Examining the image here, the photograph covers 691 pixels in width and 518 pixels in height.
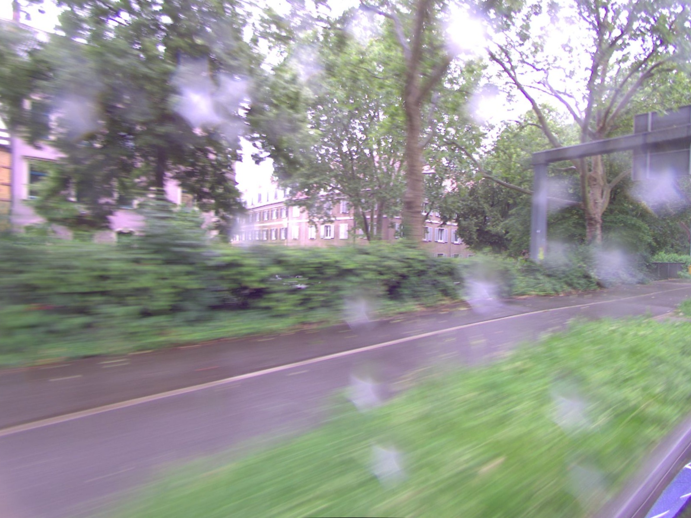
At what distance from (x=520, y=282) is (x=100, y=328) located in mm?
10188

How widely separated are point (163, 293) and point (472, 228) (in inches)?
1170

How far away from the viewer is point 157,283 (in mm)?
5802

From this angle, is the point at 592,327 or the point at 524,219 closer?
the point at 592,327

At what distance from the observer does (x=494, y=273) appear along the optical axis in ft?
37.8

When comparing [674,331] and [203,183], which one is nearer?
[674,331]

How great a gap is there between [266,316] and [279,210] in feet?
189

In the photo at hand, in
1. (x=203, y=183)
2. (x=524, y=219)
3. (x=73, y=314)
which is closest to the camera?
(x=73, y=314)

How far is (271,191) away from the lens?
68698 millimetres

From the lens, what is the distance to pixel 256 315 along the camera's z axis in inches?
268

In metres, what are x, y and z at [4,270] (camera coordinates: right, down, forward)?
(-3.69, 0.12, 4.74)

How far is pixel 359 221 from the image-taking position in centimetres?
3734

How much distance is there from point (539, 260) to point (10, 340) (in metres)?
14.0

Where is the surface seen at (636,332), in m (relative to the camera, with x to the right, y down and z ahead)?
(4.17, 1.01, 6.06)

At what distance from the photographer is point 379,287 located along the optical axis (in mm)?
10372

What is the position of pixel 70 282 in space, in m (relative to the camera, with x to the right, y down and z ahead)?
(-3.26, 0.27, 5.16)

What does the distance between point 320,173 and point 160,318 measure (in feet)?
90.6

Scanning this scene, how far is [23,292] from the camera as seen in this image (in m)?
5.19

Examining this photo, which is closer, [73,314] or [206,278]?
[73,314]

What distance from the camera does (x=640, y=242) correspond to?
1940cm

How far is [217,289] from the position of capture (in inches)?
279

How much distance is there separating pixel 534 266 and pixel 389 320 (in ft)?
27.4

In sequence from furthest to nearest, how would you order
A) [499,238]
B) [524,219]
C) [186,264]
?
[499,238] > [524,219] > [186,264]
